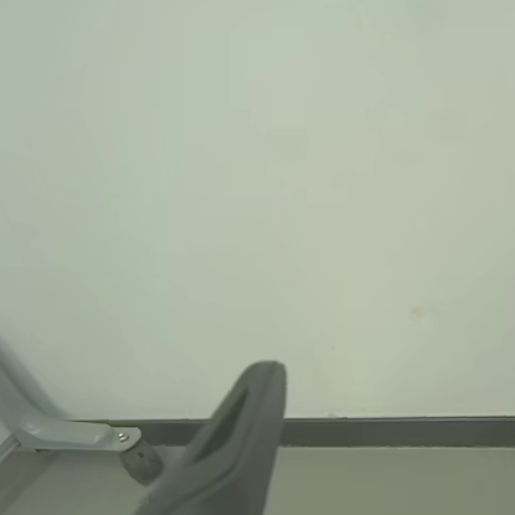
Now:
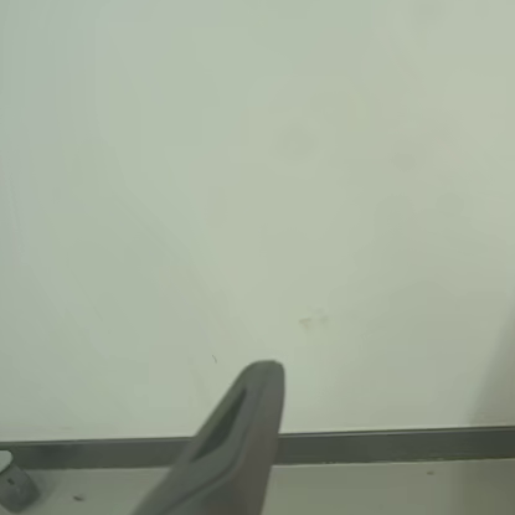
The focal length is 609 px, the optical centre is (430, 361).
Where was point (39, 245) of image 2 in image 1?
[175, 241]
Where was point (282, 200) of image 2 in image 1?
[399, 199]
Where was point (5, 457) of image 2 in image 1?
[135, 433]
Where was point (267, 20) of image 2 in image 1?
[395, 32]
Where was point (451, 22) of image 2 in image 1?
out of view
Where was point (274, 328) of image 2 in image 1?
[384, 318]
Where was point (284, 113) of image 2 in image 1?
[407, 118]
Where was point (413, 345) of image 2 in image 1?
out of view
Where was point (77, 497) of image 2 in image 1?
hidden
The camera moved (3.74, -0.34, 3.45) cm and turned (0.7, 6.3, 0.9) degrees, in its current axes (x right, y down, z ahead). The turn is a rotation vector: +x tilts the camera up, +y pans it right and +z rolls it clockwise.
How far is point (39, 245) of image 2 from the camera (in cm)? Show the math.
Same point in image 1: (175, 241)
Lens distortion: too large to triangulate
Depth ≈ 61.2 cm
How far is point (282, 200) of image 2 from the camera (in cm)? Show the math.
Same point in image 1: (399, 199)
Lens distortion: small
Without the rotation = (399, 199) rotated by (-0.7, -6.3, -0.9) degrees = (329, 206)
Parallax in x = 329 - 282 = 47 px
Pixels from centre = 329 - 430 = -101 px
Depth = (focal length * move right - pixels from centre * move ahead) / parallax = (609 * 3.74 - (-101) * 3.45) / 47 = (2277.66 - (-348.45)) / 47 = 2626.11 / 47 = 55.9 cm
